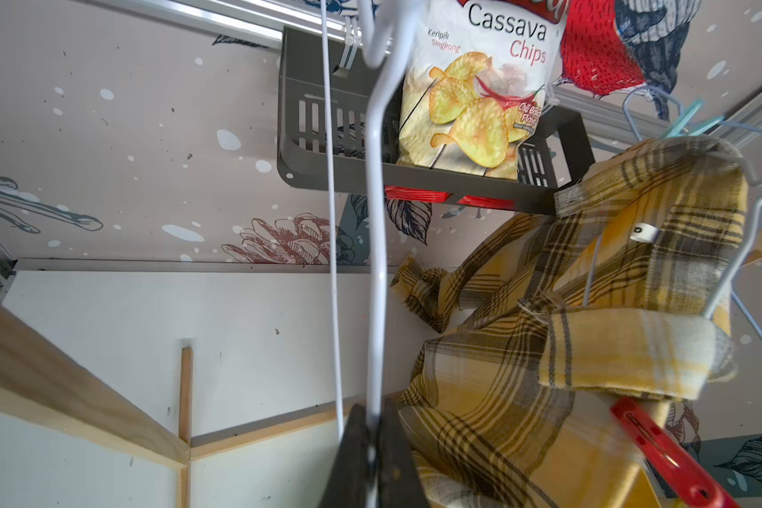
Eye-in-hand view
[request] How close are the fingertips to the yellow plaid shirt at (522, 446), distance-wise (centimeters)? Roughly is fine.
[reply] 15
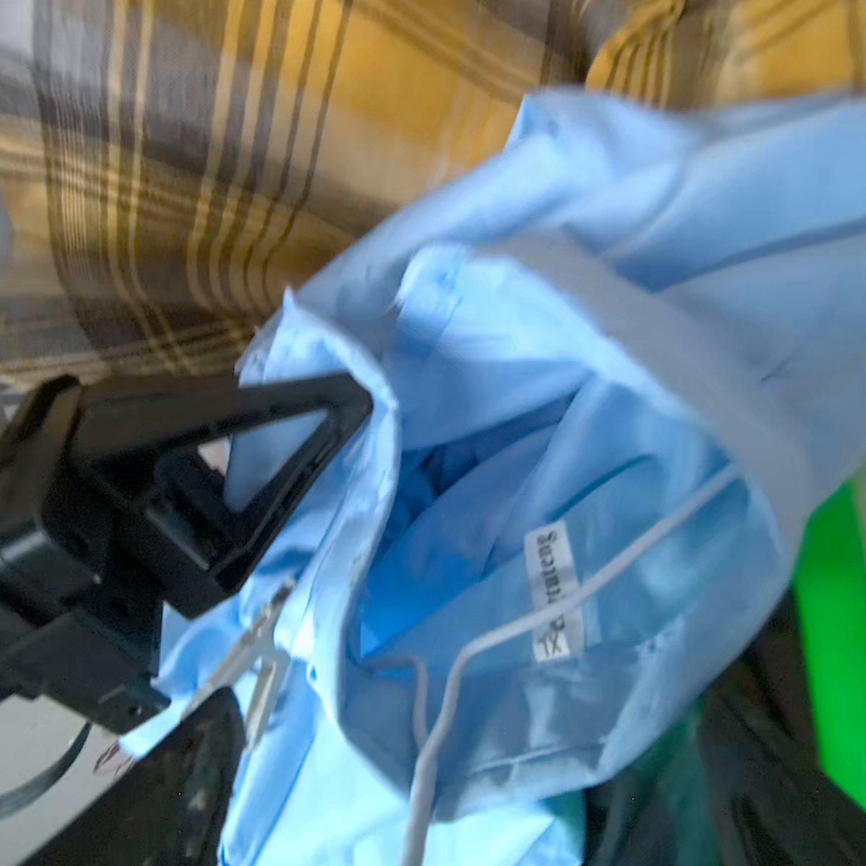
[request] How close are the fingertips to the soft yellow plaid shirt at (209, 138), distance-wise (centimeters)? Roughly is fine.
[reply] 22
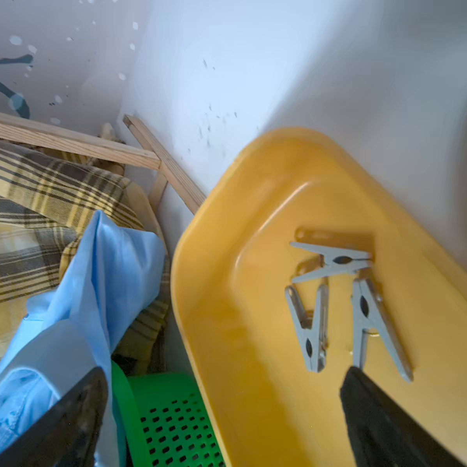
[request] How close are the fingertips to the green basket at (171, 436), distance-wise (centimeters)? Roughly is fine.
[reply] 16
